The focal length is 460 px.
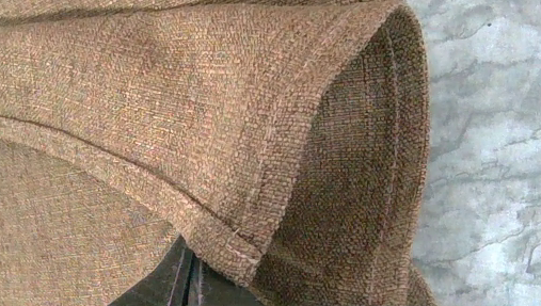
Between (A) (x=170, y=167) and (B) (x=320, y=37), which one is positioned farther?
(A) (x=170, y=167)

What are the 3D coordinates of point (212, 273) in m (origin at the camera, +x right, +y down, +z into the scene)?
(-0.013, 0.028, 0.104)

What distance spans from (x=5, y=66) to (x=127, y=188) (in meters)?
0.067

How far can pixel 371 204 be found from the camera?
12.8 cm

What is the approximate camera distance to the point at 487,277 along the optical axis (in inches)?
4.98

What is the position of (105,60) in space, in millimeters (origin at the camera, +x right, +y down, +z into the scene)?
(-52, -29, 141)

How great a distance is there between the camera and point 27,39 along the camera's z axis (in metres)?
0.155

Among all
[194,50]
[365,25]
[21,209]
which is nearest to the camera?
[365,25]

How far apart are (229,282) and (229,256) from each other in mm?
14

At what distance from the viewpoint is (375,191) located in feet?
0.417

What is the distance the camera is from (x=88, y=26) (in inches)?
5.90

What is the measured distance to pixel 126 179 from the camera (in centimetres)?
14.2

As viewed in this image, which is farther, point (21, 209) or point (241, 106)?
point (21, 209)

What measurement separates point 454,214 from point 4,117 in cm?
15.4

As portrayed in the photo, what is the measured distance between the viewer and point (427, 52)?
0.420ft

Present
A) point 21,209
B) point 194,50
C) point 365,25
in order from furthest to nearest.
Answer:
point 21,209 > point 194,50 > point 365,25

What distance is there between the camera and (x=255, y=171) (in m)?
0.118

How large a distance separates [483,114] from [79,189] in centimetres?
13.3

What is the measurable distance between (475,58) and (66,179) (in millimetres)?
139

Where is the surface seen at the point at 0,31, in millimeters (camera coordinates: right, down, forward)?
(-99, -45, 162)

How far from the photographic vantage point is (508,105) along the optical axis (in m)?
0.123

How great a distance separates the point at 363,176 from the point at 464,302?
0.044 m

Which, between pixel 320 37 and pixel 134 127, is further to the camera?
pixel 134 127
